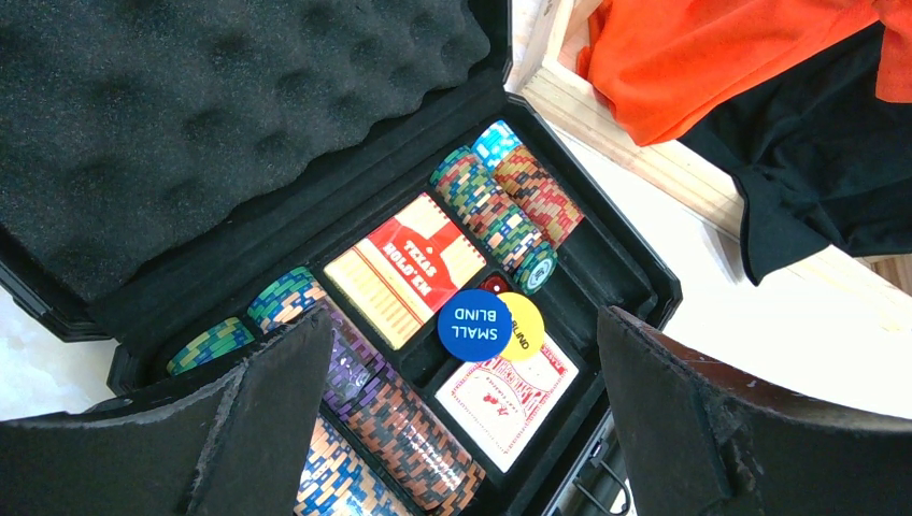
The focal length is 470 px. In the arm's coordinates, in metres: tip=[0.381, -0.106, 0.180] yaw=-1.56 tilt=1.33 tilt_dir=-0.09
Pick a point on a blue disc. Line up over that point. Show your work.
Blue disc: at (476, 319)
Going straight down, the gripper lands at: (378, 380)
Offset right in the image ≈ 0.065 m
Offset up in the image ≈ 0.046 m
Image right, in the arm's axes = (cos(yaw), sin(yaw)) = (cos(-1.56), sin(-1.56)) = (0.011, -1.000)
Image up, in the arm's axes = (-sin(yaw), cos(yaw)) = (1.000, 0.011)
Move = offset right · image right + offset up · image up = 0.065 · (0.011, -1.000) + 0.046 · (1.000, 0.011) = (0.047, -0.064) m
Target = tip + move = (0.381, -0.106) + (0.047, -0.064) = (0.428, -0.170) m
Length of the move = √(0.047² + (-0.064)²) = 0.079 m
Already lined up (within 0.02 m)? 0.079 ≥ 0.02, so no
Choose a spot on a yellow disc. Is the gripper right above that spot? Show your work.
Yellow disc: at (527, 341)
Going straight down, the gripper lands at: (378, 380)
Offset right in the image ≈ 0.103 m
Offset up in the image ≈ 0.037 m
Image right, in the arm's axes = (cos(yaw), sin(yaw)) = (cos(-1.56), sin(-1.56)) = (0.011, -1.000)
Image up, in the arm's axes = (-sin(yaw), cos(yaw)) = (1.000, 0.011)
Move = offset right · image right + offset up · image up = 0.103 · (0.011, -1.000) + 0.037 · (1.000, 0.011) = (0.038, -0.103) m
Target = tip + move = (0.381, -0.106) + (0.038, -0.103) = (0.419, -0.209) m
Length of the move = √(0.038² + (-0.103)²) = 0.110 m
Lined up (within 0.02 m)? 0.110 ≥ 0.02, so no
